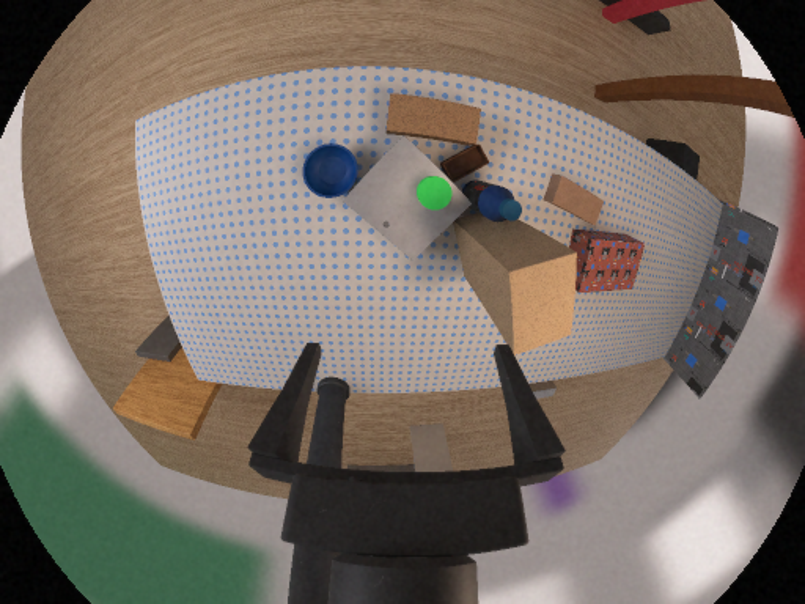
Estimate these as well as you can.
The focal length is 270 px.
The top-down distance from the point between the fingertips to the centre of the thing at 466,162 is 17cm.
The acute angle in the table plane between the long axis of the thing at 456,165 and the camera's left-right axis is 32 degrees.
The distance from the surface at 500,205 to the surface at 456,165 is 16cm.
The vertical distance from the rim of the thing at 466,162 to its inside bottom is 2cm.
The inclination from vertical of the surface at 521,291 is 90 degrees.
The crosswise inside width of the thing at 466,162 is 4cm.
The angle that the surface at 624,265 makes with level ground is 0 degrees.
